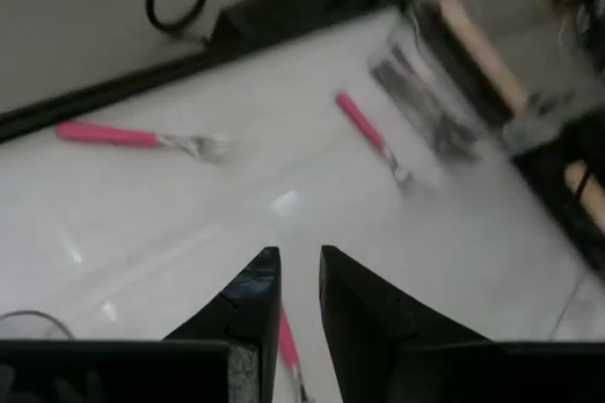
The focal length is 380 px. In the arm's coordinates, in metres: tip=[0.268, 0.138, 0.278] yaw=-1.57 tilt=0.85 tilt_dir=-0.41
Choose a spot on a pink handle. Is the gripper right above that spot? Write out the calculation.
Pink handle: pixel (74, 130)
Spot straight below the gripper: (148, 334)
Offset right in the image: about -0.095 m
Offset up in the image: about 0.188 m
Image right, in the arm's axes = (cos(yaw), sin(yaw)) = (cos(-1.57), sin(-1.57)) = (0.001, -1.000)
Image up, in the arm's axes = (-sin(yaw), cos(yaw)) = (1.000, 0.001)
Move = offset right * image right + offset up * image up = -0.095 * (0.001, -1.000) + 0.188 * (1.000, 0.001) = (0.188, 0.095) m
New position = tip + move = (0.268, 0.138) + (0.188, 0.095) = (0.456, 0.233) m
Length of the move = sqrt(0.188^2 + 0.095^2) = 0.211 m
Lined up (within 0.02 m)? 0.211 >= 0.02, so no
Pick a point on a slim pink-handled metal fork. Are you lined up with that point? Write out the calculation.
Slim pink-handled metal fork: pixel (203, 146)
Spot straight below the gripper: (148, 334)
Offset right in the image: about 0.036 m
Offset up in the image: about 0.202 m
Image right, in the arm's axes = (cos(yaw), sin(yaw)) = (cos(-1.57), sin(-1.57)) = (0.001, -1.000)
Image up, in the arm's axes = (-sin(yaw), cos(yaw)) = (1.000, 0.001)
Move = offset right * image right + offset up * image up = 0.036 * (0.001, -1.000) + 0.202 * (1.000, 0.001) = (0.202, -0.036) m
New position = tip + move = (0.268, 0.138) + (0.202, -0.036) = (0.470, 0.102) m
Length of the move = sqrt(0.202^2 + (-0.036)^2) = 0.205 m
Lined up (within 0.02 m)? 0.205 >= 0.02, so no
